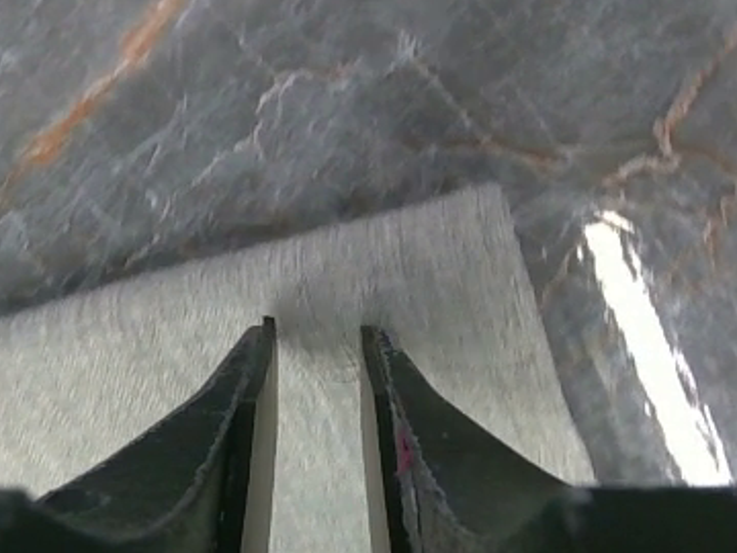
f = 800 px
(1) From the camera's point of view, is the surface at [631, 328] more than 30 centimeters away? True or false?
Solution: False.
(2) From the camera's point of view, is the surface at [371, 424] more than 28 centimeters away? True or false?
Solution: False.
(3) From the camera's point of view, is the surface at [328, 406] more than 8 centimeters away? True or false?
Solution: True.
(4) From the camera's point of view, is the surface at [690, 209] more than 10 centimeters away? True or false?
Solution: True.
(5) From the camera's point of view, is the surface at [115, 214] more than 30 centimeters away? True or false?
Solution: False.
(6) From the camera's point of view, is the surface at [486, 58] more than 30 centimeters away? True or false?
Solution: False.
